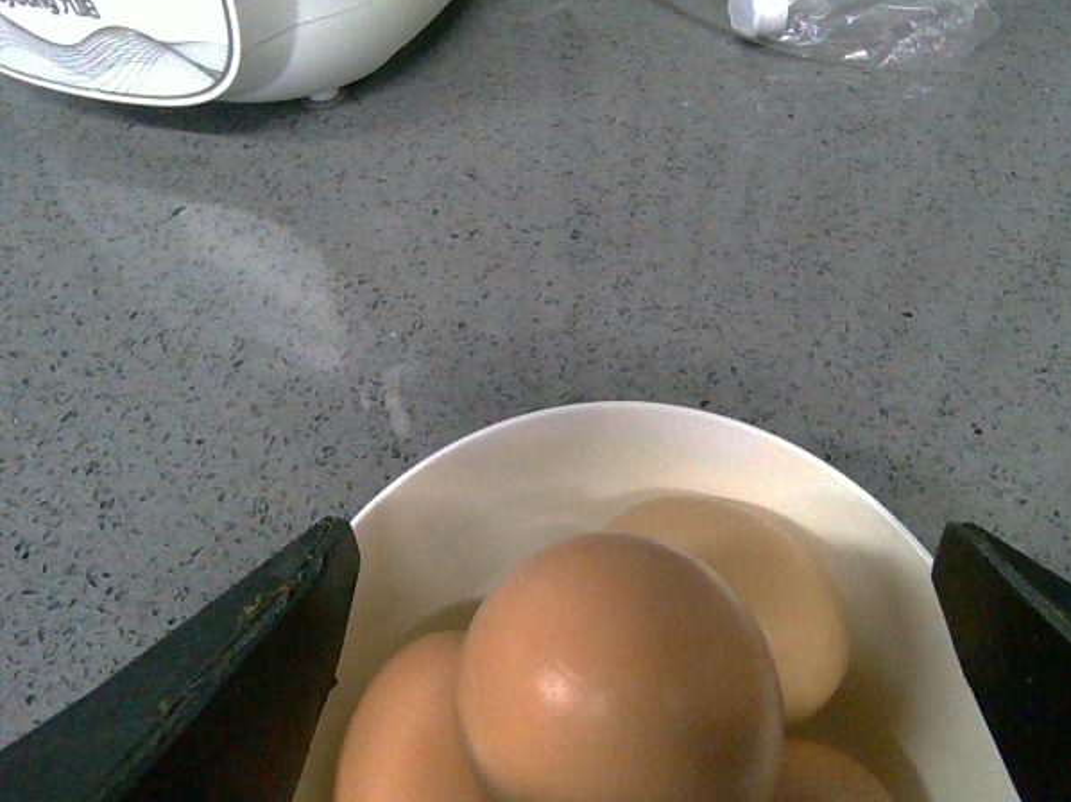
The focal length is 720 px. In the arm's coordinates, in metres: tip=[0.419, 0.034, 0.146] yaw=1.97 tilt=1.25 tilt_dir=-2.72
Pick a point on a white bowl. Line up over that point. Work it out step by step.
White bowl: pixel (531, 480)
Going straight down, the gripper lands at: (628, 702)
Error right in the picture: about -0.019 m
Error up in the picture: about 0.030 m
Picture right, in the arm's axes = (cos(yaw), sin(yaw)) = (cos(1.97), sin(1.97)) = (-0.389, 0.921)
Picture up, in the arm's axes = (-sin(yaw), cos(yaw)) = (-0.921, -0.389)
Move = error right * picture right + error up * picture up = -0.019 * (-0.389, 0.921) + 0.030 * (-0.921, -0.389) = (-0.020, -0.029) m
Goal = tip + move = (0.419, 0.034) + (-0.020, -0.029) = (0.399, 0.005) m
Distance to move = sqrt((-0.020)^2 + (-0.029)^2) = 0.035 m
Lined up before the move (within 0.02 m)? 0.035 >= 0.02, so no
